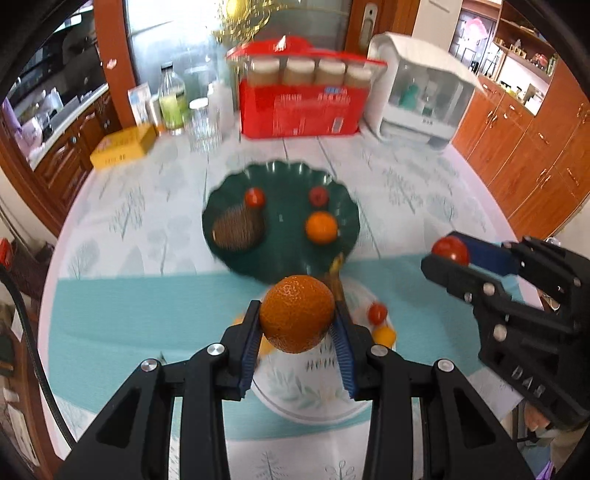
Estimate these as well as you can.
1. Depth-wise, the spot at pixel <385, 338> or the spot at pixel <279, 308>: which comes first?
The spot at pixel <279, 308> sits closer.
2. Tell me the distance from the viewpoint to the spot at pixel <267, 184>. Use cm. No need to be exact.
That's 38 cm.
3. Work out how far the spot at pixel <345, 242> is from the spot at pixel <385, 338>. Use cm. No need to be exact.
About 15 cm.
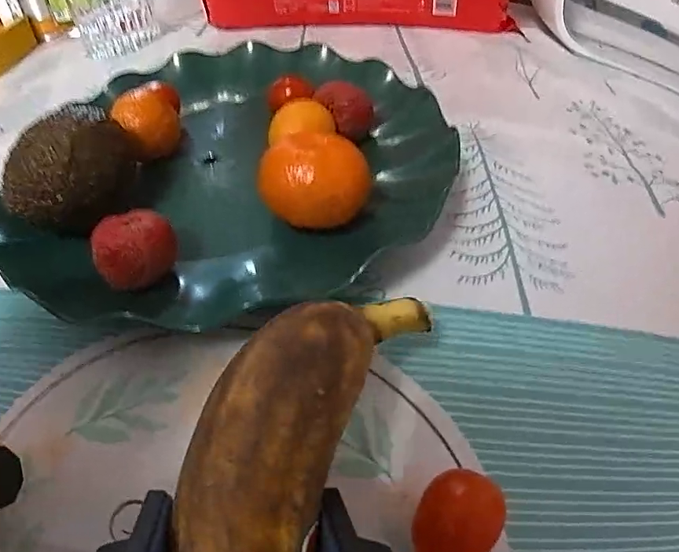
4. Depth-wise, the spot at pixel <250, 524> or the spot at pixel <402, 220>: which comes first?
The spot at pixel <250, 524> sits closer.
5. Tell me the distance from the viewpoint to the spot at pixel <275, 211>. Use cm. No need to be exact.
That's 19 cm.
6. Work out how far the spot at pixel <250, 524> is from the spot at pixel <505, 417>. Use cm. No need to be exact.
About 11 cm.
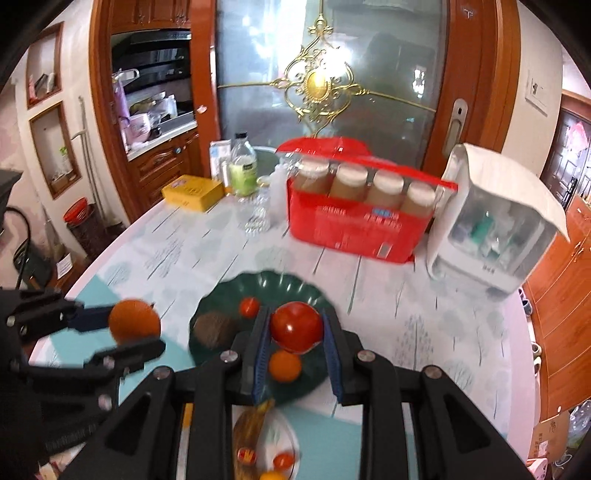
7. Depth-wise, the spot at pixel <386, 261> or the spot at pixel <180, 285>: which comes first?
The spot at pixel <180, 285> sits closer.
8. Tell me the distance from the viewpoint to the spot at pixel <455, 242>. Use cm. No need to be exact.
That's 35 cm.
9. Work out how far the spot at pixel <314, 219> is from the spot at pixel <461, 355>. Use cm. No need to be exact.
About 40 cm.
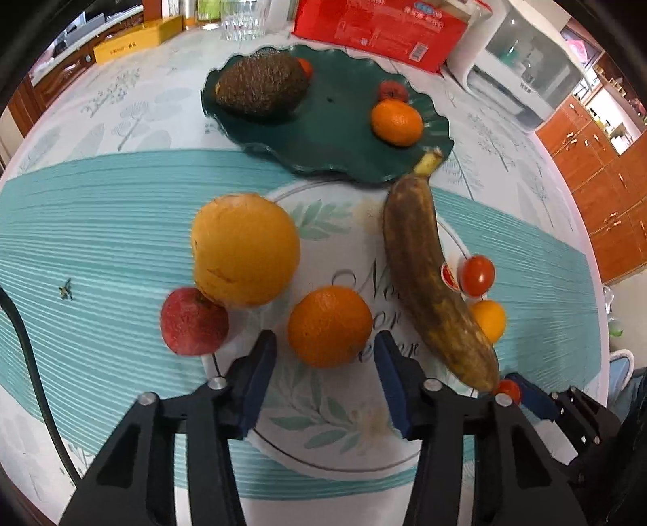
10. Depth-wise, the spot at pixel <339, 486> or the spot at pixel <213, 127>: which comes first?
The spot at pixel <339, 486> sits closer.
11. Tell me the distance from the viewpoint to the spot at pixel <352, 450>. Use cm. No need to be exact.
That's 11 cm.
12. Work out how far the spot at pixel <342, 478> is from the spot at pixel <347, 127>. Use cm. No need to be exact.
About 26 cm.
